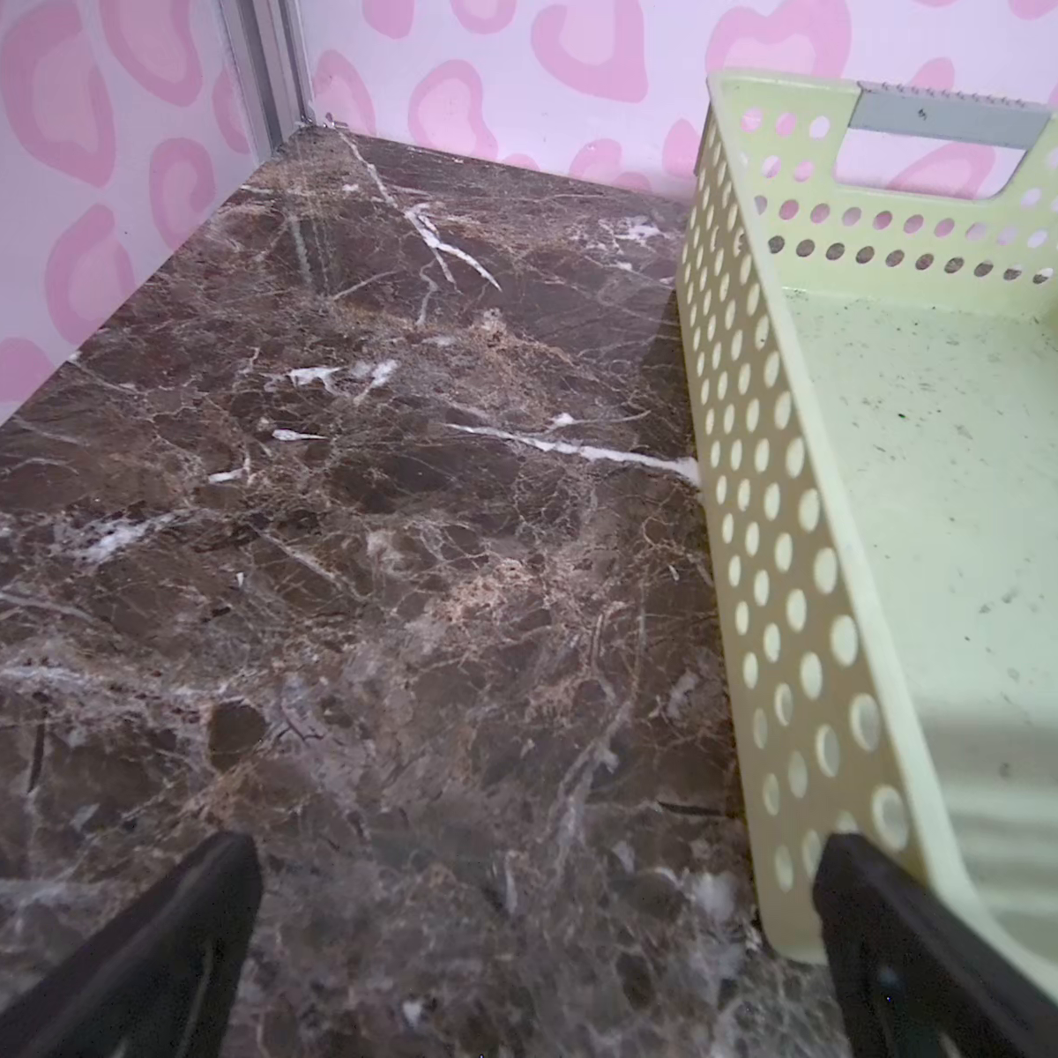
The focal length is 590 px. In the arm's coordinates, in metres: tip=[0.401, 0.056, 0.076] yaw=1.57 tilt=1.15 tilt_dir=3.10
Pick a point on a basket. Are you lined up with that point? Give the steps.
Basket: pixel (1046, 406)
Spot straight below the gripper: (517, 921)
Offset right in the image ~ 0.234 m
Offset up in the image ~ 0.184 m
Image right, in the arm's axes = (cos(yaw), sin(yaw)) = (cos(1.57), sin(1.57)) = (0.001, 1.000)
Image up, in the arm's axes = (-sin(yaw), cos(yaw)) = (-1.000, 0.001)
Move = offset right * image right + offset up * image up = 0.234 * (0.001, 1.000) + 0.184 * (-1.000, 0.001) = (-0.184, 0.234) m
Target = tip + move = (0.401, 0.056) + (-0.184, 0.234) = (0.217, 0.290) m
Length of the move = sqrt((-0.184)**2 + 0.234**2) = 0.298 m
Lined up (within 0.02 m)? 0.298 >= 0.02, so no
